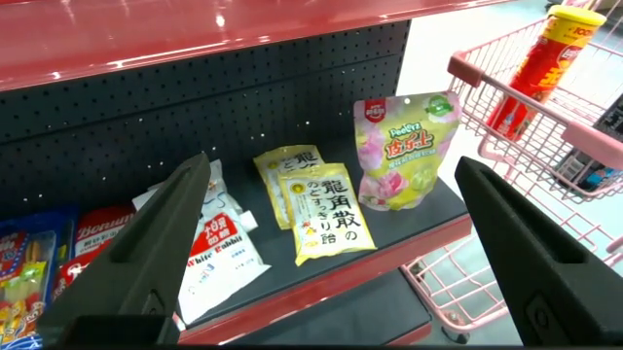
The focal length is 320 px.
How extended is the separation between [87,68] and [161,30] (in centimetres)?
4.2

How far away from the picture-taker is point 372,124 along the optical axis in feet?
1.612

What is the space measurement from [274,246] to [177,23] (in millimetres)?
403

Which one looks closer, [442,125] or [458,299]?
[442,125]

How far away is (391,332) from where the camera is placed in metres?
0.824

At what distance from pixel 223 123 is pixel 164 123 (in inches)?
3.99

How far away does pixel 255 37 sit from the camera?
0.616ft

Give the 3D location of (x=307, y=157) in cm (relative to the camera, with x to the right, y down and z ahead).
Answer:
(-0.6, -4.9, 65.2)

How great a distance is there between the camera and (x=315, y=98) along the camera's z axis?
0.643m

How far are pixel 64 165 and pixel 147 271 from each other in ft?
1.868

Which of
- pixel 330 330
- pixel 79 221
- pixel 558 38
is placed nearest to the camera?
pixel 558 38

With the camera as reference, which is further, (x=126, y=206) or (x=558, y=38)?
(x=126, y=206)

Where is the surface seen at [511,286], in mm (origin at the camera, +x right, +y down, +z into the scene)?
(59, 31, 93)

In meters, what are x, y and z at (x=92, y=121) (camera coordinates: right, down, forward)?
(-0.339, -0.095, 0.498)

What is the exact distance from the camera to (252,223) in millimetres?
534

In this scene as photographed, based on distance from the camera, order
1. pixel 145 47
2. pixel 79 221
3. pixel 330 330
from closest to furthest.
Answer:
pixel 145 47, pixel 79 221, pixel 330 330

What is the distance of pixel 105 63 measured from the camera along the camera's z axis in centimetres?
16.6

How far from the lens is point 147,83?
1.632ft

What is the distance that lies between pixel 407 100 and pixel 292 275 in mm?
324

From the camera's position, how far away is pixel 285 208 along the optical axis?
56.3 centimetres

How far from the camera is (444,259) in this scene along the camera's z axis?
3.521 ft

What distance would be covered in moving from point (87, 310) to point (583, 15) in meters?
0.619

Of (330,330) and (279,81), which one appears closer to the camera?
(279,81)
